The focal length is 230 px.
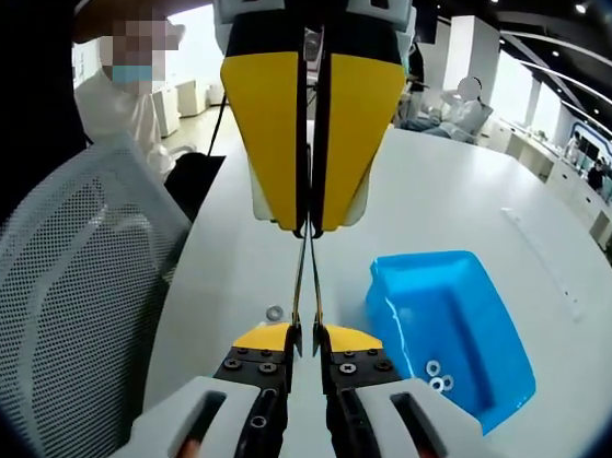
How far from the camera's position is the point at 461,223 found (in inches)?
12.47

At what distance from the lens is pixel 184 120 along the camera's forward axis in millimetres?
3189

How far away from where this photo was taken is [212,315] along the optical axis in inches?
7.58

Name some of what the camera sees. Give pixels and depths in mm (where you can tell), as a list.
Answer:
- container [412,283]: 206 mm
- tweezers [315,279]

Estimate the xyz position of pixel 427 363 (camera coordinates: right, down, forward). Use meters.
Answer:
(0.105, 0.119, 0.157)

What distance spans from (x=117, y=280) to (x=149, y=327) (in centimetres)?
6.0

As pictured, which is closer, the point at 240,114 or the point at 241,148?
the point at 240,114

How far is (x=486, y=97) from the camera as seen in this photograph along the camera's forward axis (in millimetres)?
2587

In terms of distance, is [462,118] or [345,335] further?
[462,118]

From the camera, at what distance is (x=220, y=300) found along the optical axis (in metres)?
0.206

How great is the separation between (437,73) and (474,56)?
2.737ft

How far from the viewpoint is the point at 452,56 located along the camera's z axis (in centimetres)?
252.3

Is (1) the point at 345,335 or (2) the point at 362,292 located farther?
(2) the point at 362,292

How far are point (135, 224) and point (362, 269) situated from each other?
0.259 meters

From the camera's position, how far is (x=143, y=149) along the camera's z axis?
1.925 ft

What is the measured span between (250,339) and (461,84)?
2457 mm

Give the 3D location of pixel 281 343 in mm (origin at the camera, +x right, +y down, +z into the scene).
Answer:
(-10, 46, 84)

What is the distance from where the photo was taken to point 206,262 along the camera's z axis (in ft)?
0.783
